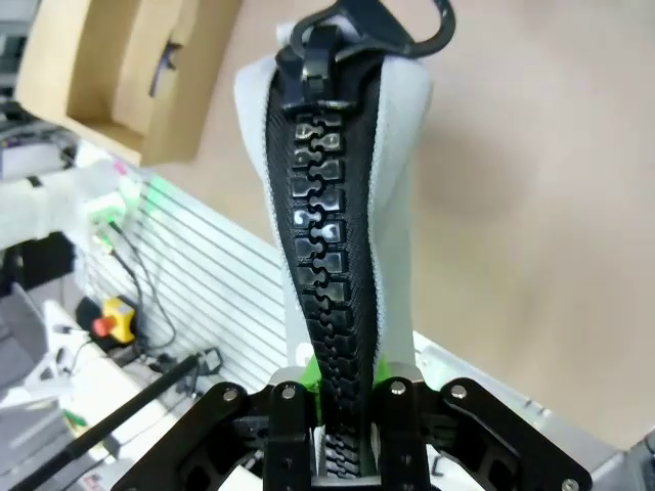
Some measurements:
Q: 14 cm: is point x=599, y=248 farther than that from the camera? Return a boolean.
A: true
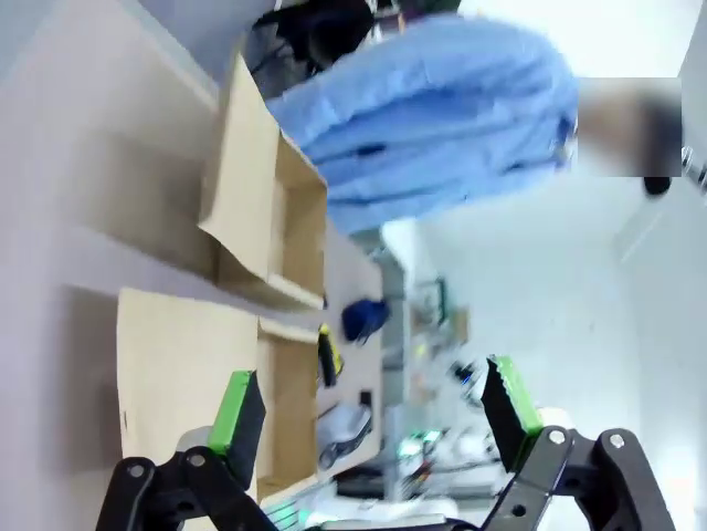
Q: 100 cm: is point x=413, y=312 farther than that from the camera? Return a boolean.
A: true
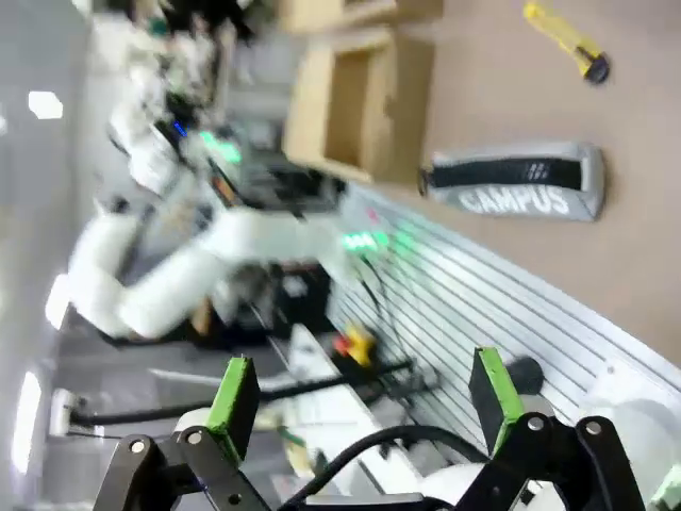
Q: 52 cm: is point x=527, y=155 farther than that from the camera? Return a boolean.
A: false
